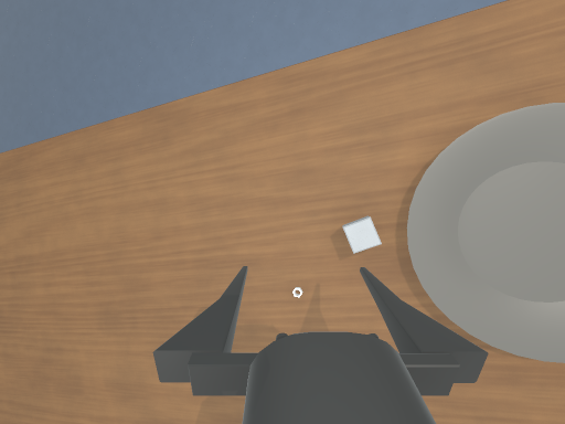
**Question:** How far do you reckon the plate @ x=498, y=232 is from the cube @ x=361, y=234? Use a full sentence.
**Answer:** From the plate @ x=498, y=232 to the cube @ x=361, y=234 it is 12.2 centimetres.

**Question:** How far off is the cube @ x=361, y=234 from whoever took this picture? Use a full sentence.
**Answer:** The camera is separated from the cube @ x=361, y=234 by 21.8 centimetres.

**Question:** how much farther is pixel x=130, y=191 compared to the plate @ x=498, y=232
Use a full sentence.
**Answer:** The range offset of pixel x=130, y=191 beyond the plate @ x=498, y=232 is 10.9 centimetres.

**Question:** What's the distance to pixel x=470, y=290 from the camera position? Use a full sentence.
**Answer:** The depth of pixel x=470, y=290 is 21.2 centimetres.

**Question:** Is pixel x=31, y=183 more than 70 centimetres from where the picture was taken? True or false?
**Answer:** False.

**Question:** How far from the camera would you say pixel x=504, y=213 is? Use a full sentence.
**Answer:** The image puts pixel x=504, y=213 at a depth of 20.8 centimetres.

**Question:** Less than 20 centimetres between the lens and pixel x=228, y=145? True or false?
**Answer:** False.

